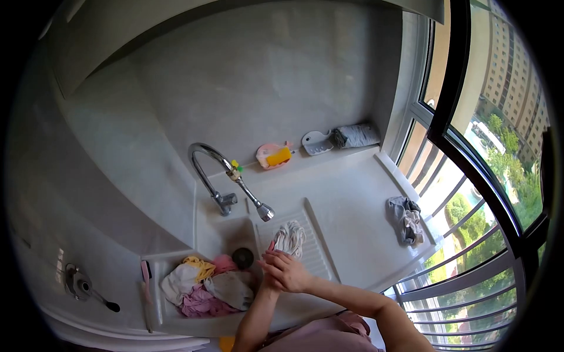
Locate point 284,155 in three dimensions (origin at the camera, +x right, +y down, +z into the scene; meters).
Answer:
(0.028, -0.077, 0.776)

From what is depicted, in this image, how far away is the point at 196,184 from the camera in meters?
0.78

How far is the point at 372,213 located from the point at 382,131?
385mm

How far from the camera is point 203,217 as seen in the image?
0.71 meters

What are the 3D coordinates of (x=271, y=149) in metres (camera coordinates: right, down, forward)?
(-0.029, -0.102, 0.780)

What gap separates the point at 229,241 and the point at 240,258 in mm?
109

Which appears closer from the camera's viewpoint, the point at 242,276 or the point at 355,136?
the point at 242,276

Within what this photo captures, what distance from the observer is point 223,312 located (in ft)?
1.63

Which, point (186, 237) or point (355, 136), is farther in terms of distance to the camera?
point (355, 136)

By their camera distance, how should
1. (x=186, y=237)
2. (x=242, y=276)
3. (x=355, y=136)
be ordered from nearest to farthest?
(x=186, y=237), (x=242, y=276), (x=355, y=136)

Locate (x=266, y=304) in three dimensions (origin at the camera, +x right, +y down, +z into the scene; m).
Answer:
(-0.032, 0.353, 0.391)

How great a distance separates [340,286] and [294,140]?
2.002 ft

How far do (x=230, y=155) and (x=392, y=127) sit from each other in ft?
2.42

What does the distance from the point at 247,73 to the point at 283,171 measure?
1.529 ft

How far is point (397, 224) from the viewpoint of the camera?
546 millimetres

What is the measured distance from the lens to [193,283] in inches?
21.09

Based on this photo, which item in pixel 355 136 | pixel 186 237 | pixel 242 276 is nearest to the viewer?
pixel 186 237

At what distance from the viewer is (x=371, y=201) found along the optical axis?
65.0cm

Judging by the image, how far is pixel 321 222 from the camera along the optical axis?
64.5 centimetres

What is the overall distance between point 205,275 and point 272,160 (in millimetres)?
562

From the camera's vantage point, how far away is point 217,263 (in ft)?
2.19

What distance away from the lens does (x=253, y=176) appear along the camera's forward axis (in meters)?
0.77
